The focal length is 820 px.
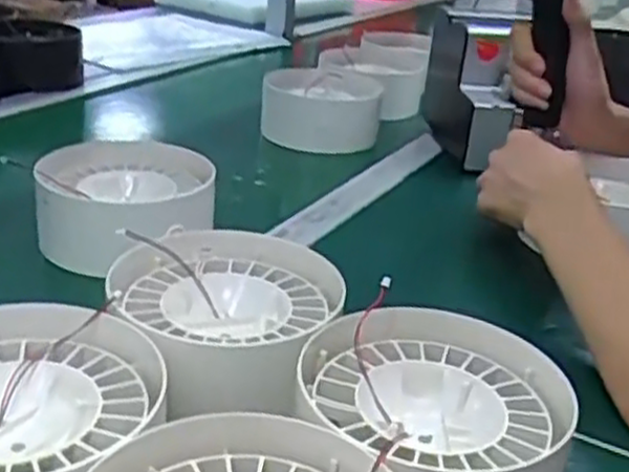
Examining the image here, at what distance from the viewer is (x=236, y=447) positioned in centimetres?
37.8

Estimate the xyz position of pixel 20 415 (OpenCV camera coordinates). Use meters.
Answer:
(-0.149, 0.091, 0.415)

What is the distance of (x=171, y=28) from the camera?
4.782ft

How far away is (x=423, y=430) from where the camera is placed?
440mm

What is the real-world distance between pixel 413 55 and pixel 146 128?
0.41 m

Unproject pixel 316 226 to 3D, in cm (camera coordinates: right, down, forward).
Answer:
(0.1, -0.9, 73.6)

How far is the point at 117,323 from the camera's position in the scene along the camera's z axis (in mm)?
441

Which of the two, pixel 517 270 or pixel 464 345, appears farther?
pixel 517 270

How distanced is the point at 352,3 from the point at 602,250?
118.7cm

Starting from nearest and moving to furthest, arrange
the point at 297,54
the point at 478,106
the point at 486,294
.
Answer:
the point at 486,294
the point at 478,106
the point at 297,54

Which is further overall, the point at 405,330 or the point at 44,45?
the point at 44,45

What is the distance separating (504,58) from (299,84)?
246 mm

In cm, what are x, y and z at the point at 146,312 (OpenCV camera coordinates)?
(-10.0, 4.5, 48.8)

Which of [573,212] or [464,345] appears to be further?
[573,212]

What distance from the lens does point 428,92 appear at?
3.690 feet

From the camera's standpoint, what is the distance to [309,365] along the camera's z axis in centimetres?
46.2

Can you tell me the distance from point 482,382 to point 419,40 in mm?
854

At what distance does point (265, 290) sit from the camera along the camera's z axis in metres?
0.52

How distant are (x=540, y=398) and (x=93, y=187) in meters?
0.41

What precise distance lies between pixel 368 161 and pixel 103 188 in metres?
0.39

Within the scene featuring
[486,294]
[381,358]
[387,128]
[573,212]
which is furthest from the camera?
[387,128]

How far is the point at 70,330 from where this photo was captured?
44.8cm

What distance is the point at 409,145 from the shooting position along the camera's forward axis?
1.01m
